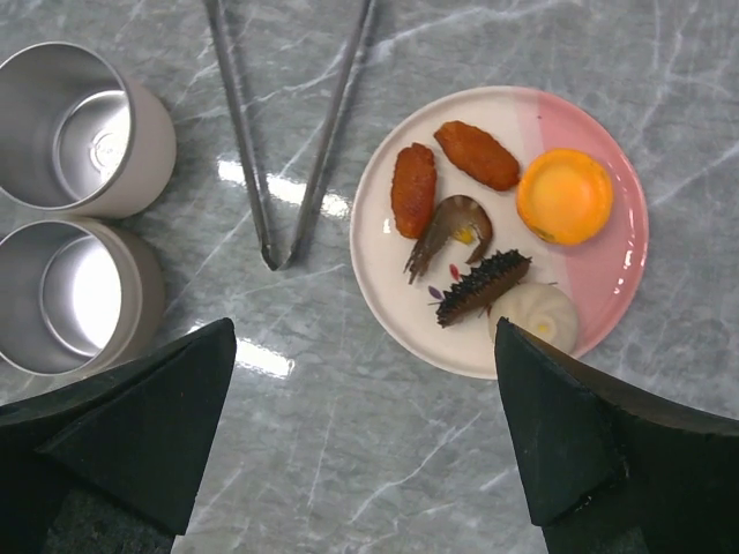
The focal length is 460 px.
the plate at (601, 302) distance from fingertips	236 mm
food visible	YES
